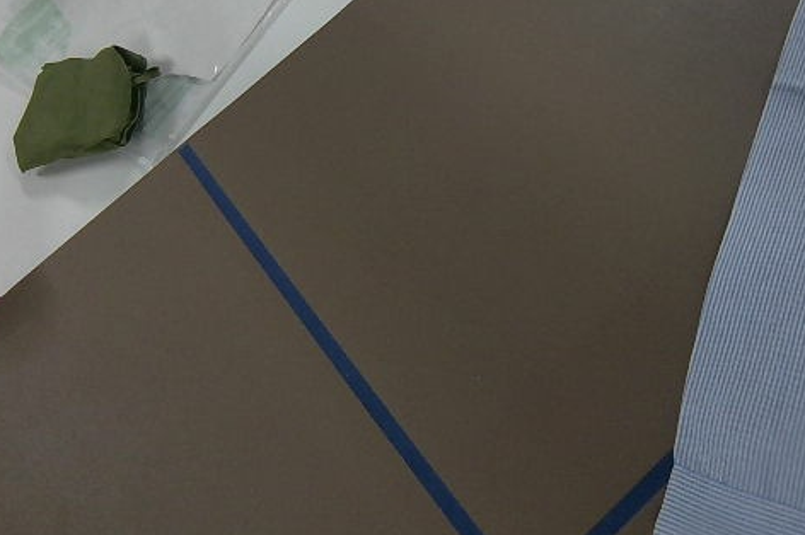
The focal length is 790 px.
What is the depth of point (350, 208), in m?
0.541
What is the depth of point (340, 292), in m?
0.515
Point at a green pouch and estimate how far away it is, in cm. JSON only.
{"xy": [84, 109], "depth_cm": 73.4}
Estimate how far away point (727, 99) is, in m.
0.506
